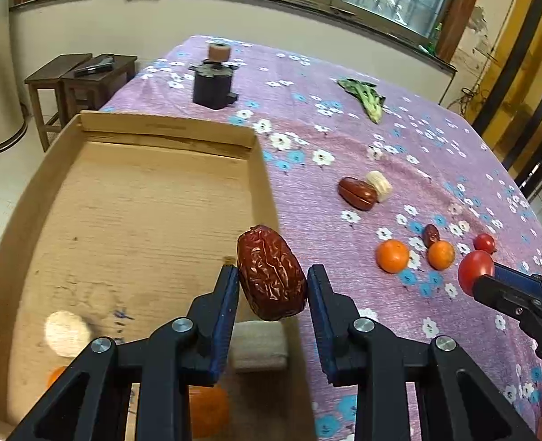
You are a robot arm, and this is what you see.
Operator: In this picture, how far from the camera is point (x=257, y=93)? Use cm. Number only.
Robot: 43.8
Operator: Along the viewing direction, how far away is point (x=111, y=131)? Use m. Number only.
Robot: 0.251
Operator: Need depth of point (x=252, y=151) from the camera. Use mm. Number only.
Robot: 293
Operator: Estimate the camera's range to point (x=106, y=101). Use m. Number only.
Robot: 1.094
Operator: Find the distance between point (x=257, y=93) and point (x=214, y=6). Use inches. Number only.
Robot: 39.3
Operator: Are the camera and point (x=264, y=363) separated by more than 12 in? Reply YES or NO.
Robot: NO
